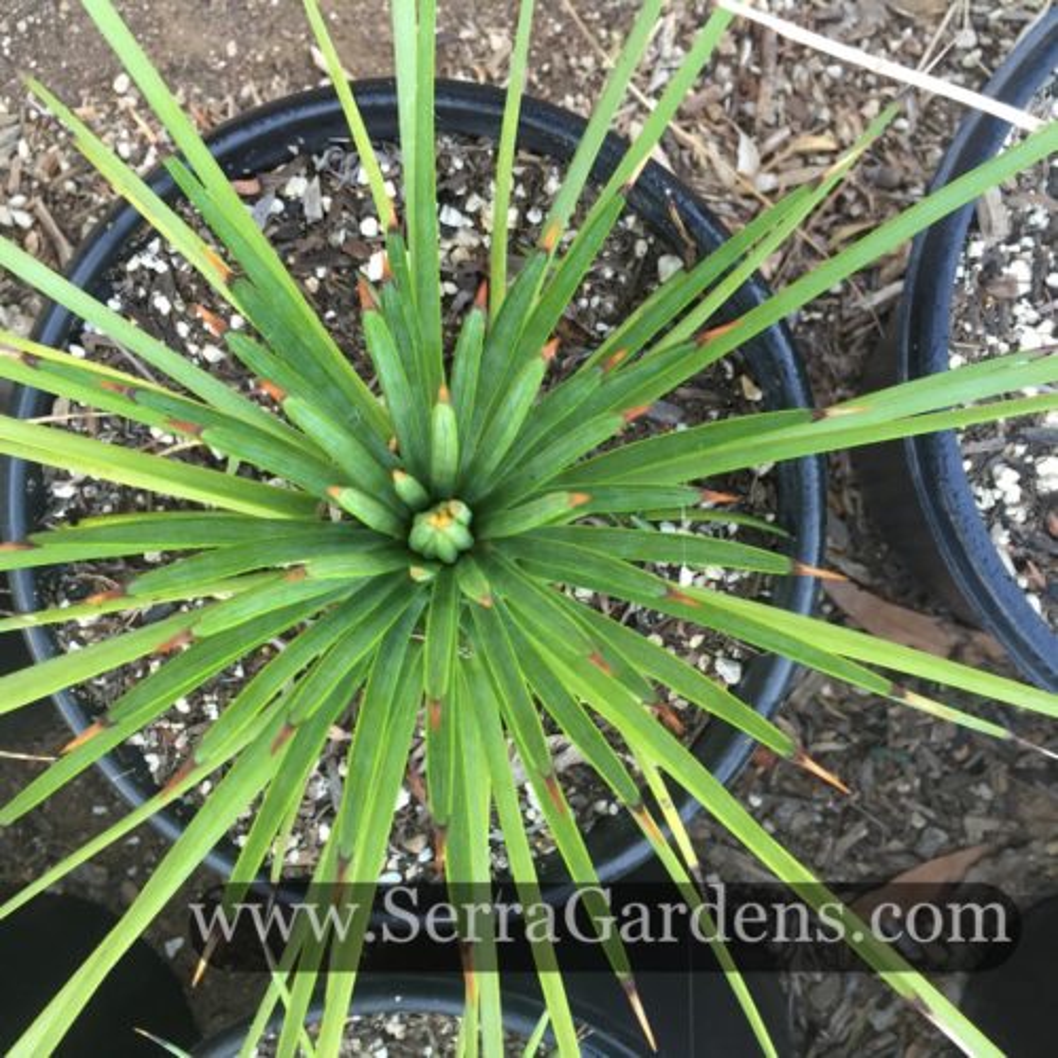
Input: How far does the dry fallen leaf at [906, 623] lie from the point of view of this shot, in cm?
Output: around 47.0 cm
